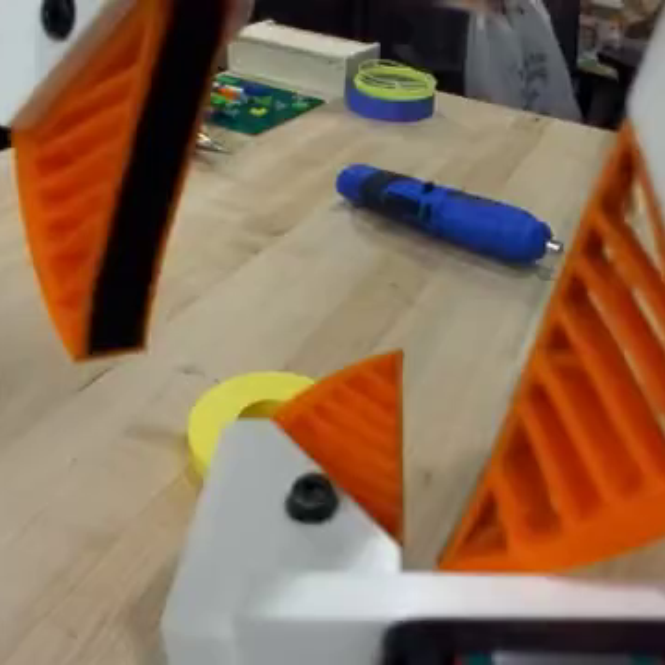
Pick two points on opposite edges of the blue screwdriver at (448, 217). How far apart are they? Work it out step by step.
Actual span ≈ 4.5 cm
Edge pixels: (441, 239), (458, 190)
Span in the image = √((458 - 441)² + (239 - 190)²) = 52 px
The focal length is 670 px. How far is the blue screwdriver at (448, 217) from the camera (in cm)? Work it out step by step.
Depth = focal length · actual span / span in the image = 670 · 4.5 / 52 = 58.0 cm
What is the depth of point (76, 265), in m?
0.17
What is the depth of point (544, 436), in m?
0.14
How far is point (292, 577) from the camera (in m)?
0.09
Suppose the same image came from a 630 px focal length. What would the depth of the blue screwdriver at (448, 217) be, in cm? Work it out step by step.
Depth = focal length · actual span / span in the image = 630 · 4.5 / 52 = 54.5 cm
